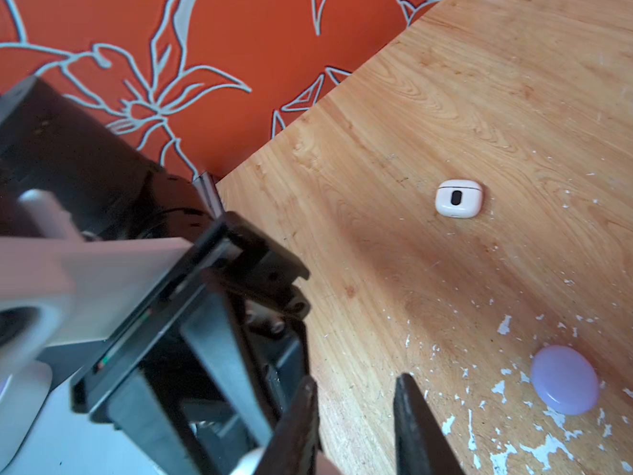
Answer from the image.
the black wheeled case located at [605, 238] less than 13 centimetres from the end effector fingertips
Black wheeled case not found.
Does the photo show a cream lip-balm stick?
No.
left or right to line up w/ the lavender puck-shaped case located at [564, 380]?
Right.
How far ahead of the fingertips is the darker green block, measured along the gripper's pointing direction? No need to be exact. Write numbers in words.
Not in the image.
